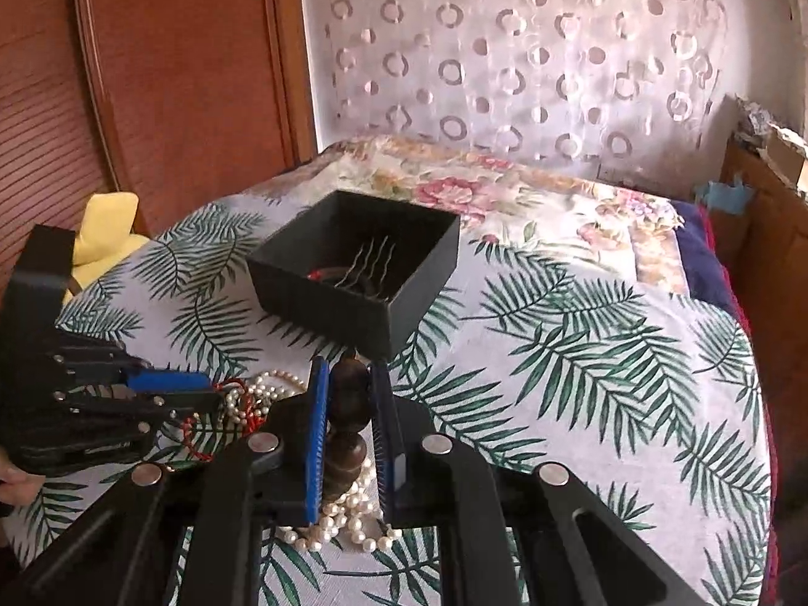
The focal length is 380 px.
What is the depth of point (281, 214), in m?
0.461
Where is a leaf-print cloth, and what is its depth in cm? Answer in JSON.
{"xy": [537, 356], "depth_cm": 24.6}
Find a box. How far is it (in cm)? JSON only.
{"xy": [356, 270], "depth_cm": 33.0}
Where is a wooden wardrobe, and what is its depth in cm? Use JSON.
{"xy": [68, 31], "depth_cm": 57.4}
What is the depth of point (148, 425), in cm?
17.4
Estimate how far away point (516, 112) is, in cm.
172.9
